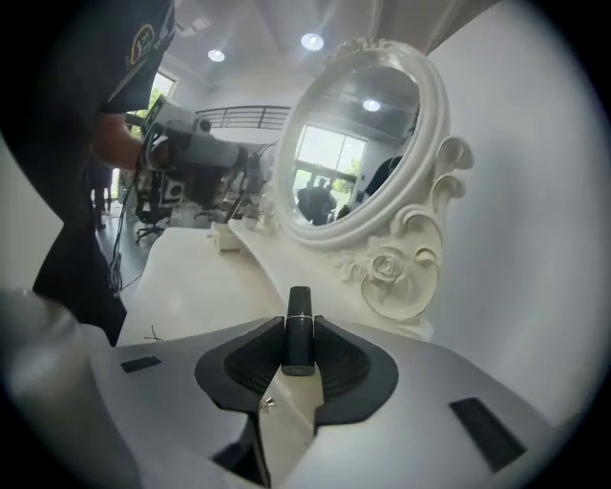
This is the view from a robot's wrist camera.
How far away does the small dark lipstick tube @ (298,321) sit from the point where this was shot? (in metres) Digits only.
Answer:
0.104
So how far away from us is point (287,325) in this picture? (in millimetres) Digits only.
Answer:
104
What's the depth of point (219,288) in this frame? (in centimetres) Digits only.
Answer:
29.9
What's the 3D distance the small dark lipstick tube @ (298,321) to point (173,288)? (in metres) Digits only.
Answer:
0.308
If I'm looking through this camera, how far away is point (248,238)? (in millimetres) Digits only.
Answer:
445
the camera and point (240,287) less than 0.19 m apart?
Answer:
no
